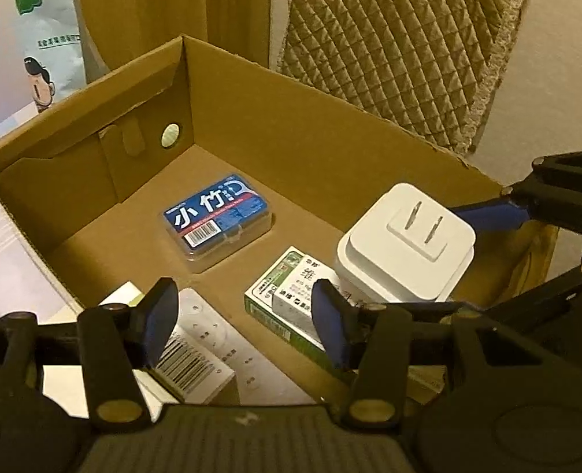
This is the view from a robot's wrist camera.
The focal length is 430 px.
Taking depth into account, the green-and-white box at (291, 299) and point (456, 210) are 0.11 m apart.
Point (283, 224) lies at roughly 0.38 m from the camera.
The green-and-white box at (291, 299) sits 0.27 m from the camera.
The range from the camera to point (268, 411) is 0.06 m.
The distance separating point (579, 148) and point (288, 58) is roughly 0.59 m.
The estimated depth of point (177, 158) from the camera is 0.42 m.
